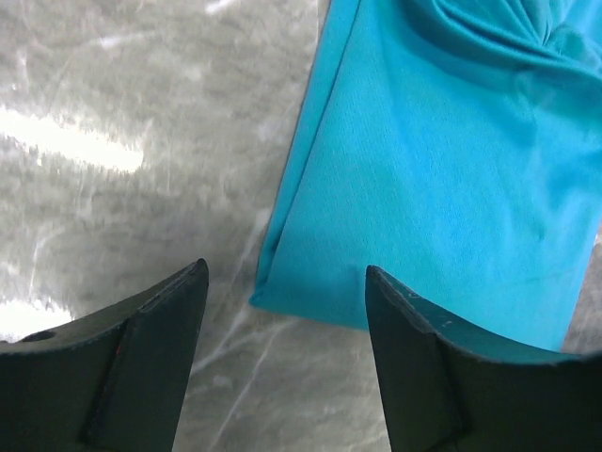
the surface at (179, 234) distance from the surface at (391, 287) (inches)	3
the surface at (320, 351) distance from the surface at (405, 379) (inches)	4
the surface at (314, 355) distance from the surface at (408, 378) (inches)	4
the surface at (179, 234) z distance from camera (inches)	6
